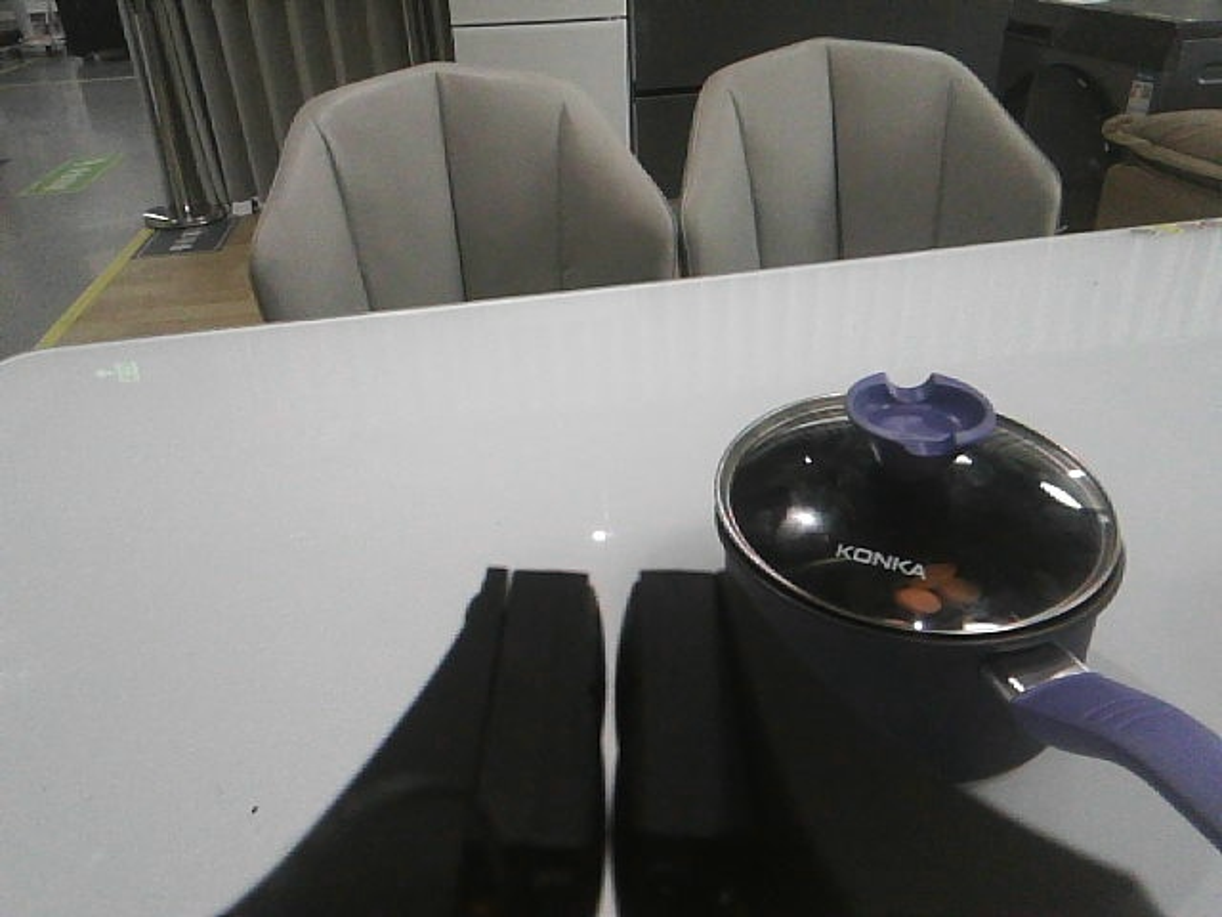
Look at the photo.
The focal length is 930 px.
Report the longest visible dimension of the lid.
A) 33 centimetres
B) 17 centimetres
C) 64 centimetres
B

